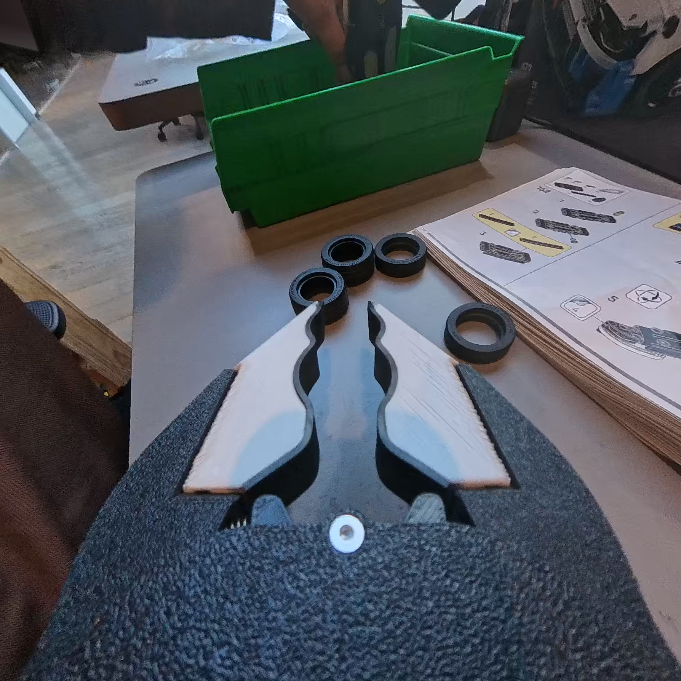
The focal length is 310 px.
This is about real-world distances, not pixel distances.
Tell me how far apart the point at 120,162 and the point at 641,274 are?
3293 mm

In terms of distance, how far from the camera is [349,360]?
0.211 m

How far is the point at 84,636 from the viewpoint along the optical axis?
1.78 inches

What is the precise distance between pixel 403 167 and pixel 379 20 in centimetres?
14.8

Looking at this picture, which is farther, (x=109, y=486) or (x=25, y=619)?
(x=109, y=486)

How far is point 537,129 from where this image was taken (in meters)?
0.372

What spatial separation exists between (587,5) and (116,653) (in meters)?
0.518

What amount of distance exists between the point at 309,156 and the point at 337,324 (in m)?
0.162

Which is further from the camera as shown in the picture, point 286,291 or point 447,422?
point 286,291

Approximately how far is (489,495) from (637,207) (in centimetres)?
31.7

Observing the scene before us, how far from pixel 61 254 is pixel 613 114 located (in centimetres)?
232.8

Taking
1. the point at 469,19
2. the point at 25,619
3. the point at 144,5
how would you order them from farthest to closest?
the point at 469,19 → the point at 144,5 → the point at 25,619

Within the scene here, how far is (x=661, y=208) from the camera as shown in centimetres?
23.8

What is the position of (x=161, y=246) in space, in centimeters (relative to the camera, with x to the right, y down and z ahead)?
(-19.0, -10.0, 33.1)

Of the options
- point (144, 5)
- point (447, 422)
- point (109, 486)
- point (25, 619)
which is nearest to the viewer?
point (447, 422)

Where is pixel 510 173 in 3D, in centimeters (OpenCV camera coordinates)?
(18.3, -17.9, 32.1)

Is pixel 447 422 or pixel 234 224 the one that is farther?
pixel 234 224

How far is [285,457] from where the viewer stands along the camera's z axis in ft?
0.225

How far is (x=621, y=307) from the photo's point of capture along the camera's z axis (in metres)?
0.177

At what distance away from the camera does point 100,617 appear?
0.047 metres

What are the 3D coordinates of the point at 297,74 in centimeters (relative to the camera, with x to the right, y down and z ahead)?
(-5.4, -33.7, 38.6)

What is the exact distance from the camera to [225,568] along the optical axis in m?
0.048

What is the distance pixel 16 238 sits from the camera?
192.5 centimetres
